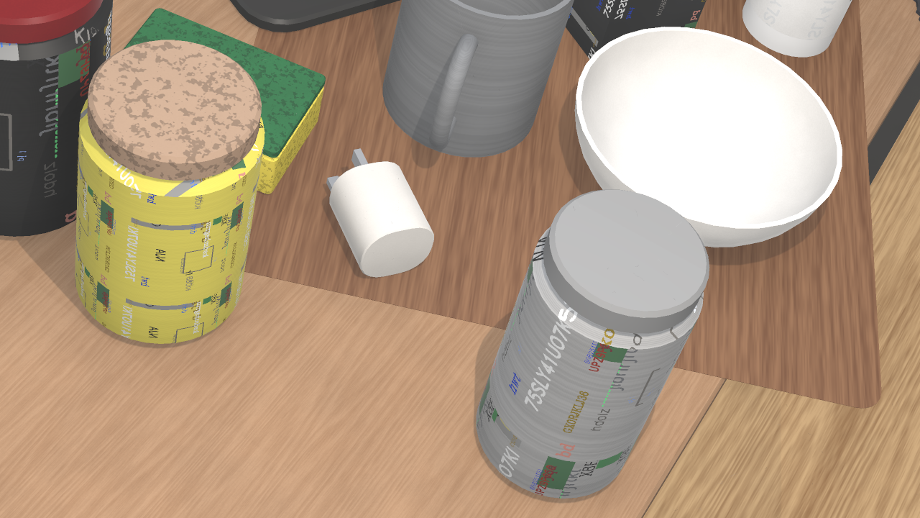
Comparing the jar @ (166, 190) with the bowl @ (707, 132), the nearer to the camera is the jar.
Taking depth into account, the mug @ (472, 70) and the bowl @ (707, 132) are seventeen centimetres apart.
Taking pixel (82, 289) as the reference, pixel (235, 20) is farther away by sixteen centimetres.
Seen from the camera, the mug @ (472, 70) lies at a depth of eighty-seven centimetres.
